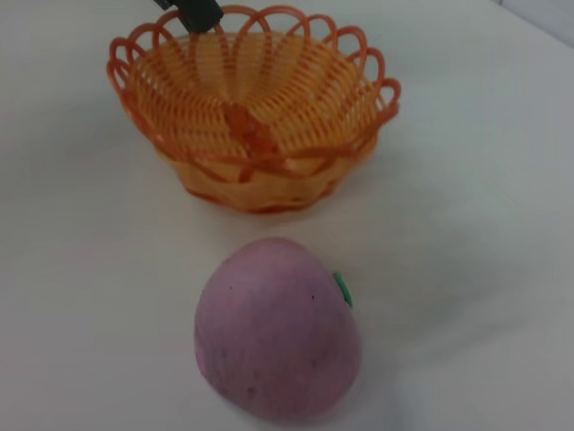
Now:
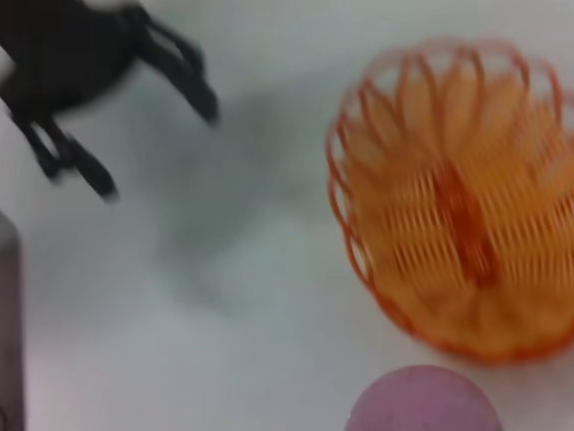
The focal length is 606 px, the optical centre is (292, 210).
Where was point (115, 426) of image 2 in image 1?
out of view
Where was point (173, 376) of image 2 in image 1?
out of view
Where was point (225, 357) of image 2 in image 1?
out of view
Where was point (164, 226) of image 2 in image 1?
out of view
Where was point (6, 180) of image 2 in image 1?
out of view
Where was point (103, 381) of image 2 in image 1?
out of view
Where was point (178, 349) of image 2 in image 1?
out of view
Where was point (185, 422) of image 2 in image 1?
out of view
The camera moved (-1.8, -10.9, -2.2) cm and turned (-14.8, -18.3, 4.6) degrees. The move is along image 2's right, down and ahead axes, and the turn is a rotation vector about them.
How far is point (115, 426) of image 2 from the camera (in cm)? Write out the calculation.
Same point in image 1: out of view, so can't triangulate
Depth ≈ 31.0 cm
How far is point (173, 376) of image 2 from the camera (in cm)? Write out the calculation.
Same point in image 1: out of view, so can't triangulate
Depth ≈ 31.8 cm
